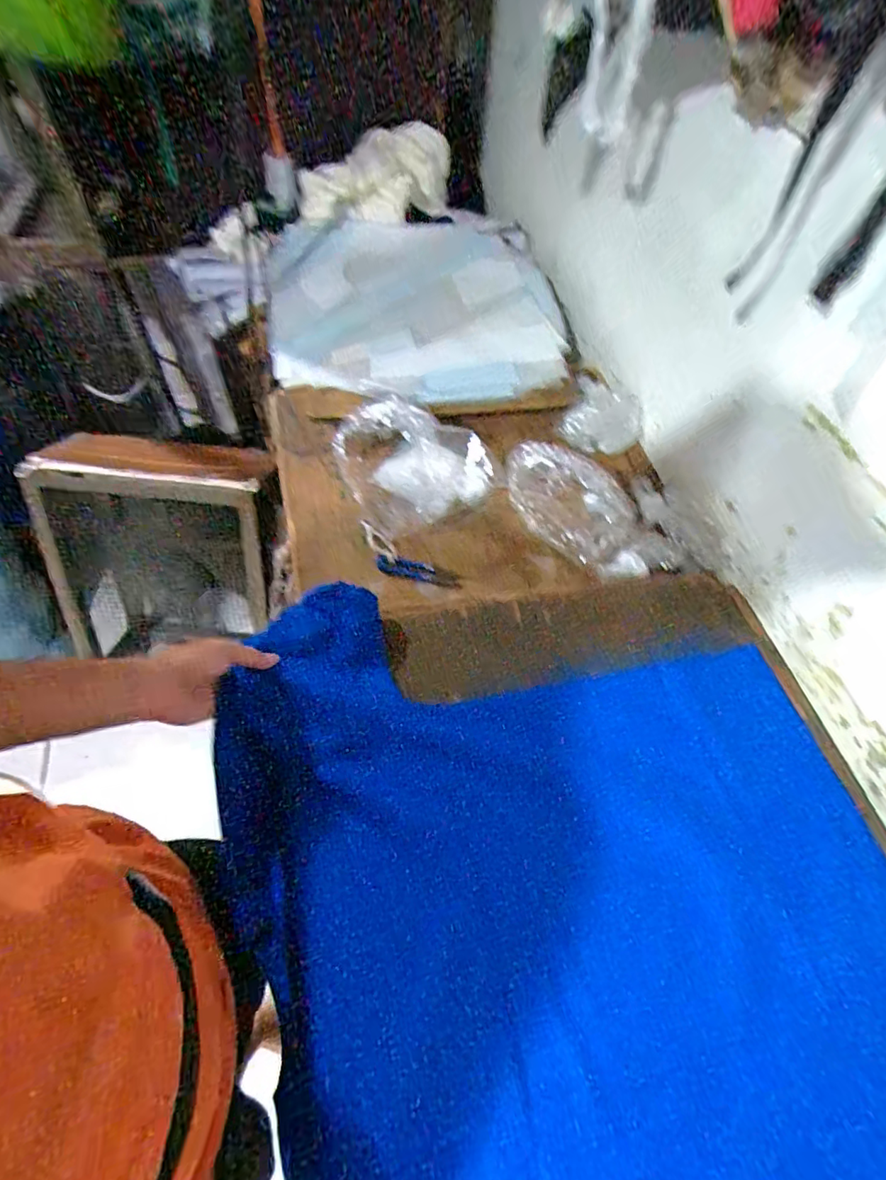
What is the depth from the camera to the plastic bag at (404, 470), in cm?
81.8
